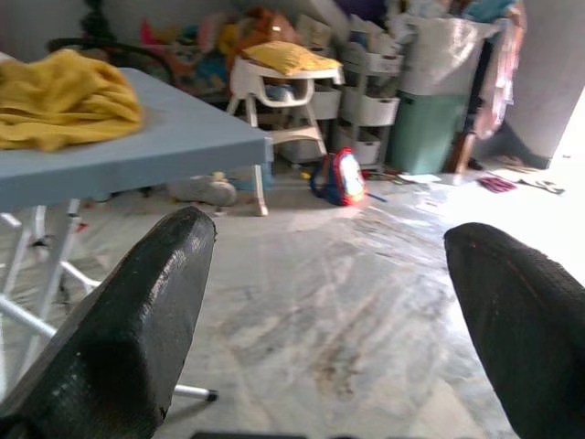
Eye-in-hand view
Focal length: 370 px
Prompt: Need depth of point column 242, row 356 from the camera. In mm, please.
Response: 1066 mm

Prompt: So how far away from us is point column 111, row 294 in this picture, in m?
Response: 0.062 m

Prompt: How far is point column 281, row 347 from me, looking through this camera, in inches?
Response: 43.5 in

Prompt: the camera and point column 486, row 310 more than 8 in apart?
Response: nope

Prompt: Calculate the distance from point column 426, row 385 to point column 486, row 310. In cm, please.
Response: 110.0 cm

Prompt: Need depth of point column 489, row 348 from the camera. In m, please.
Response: 0.081 m

